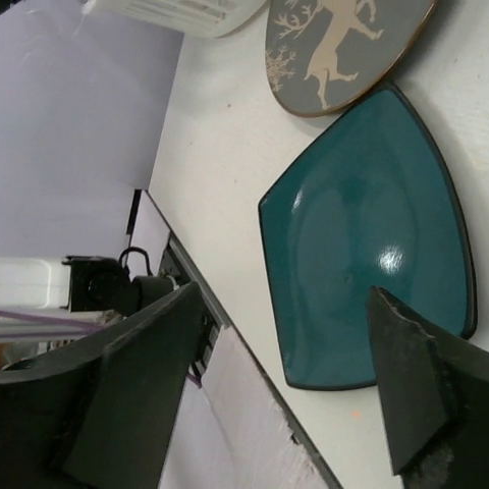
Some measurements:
How much more forward travel do the fingers need to be level with the white basket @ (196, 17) in m? Format: JSON
Answer:
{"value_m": 0.372}
Compute the lateral displacement of the white basket from the center of the fingertips. (Unit: m) Format: JSON Positive means right.
Answer:
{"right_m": -0.106}
